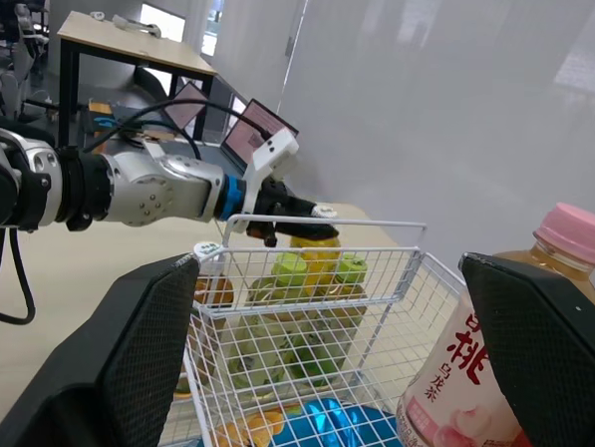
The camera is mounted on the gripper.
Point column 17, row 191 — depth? 0.264 meters.
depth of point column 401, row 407 0.221 meters.
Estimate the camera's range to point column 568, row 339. 0.063 meters.
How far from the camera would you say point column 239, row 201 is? 0.390 meters.
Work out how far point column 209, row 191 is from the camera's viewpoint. 0.384 meters.
